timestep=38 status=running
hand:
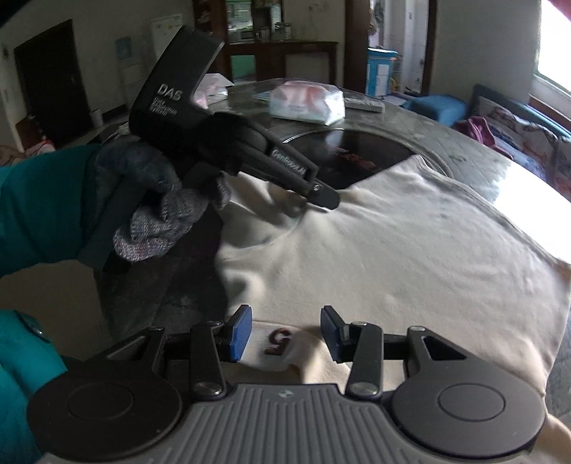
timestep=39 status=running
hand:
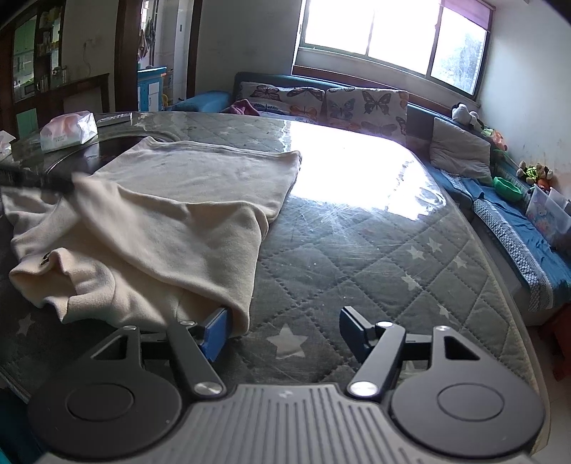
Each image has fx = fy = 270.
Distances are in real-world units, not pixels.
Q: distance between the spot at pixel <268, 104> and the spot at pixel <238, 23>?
31.4 inches
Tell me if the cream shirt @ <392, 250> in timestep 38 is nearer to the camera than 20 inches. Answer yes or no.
yes
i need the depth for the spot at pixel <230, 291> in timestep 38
7.9 inches
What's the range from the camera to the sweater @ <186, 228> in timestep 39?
8.5 inches
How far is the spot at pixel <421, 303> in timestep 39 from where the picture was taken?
8.1 inches
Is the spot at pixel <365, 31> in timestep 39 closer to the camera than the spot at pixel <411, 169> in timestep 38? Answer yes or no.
no
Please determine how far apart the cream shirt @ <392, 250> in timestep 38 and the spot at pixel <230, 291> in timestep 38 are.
5.7 inches
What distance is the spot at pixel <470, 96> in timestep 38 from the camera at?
51.5 inches
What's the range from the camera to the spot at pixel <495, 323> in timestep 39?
7.6 inches
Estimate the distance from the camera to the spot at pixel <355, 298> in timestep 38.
7.5 inches
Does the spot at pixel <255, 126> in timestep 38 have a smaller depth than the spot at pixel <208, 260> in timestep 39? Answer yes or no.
yes
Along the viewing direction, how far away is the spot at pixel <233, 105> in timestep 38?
22.0 inches
